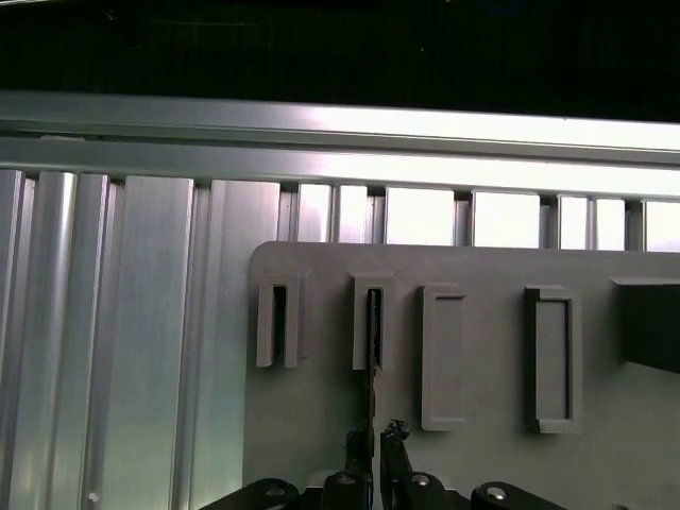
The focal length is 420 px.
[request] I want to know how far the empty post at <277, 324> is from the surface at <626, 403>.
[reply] 15.4 centimeters.
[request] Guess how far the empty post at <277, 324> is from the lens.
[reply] 16.5 centimeters.
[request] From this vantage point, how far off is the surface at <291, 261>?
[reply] 18.2 centimeters.
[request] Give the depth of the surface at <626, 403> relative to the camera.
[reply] 18.1 centimeters.
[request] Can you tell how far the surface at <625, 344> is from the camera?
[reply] 17.8 centimeters.
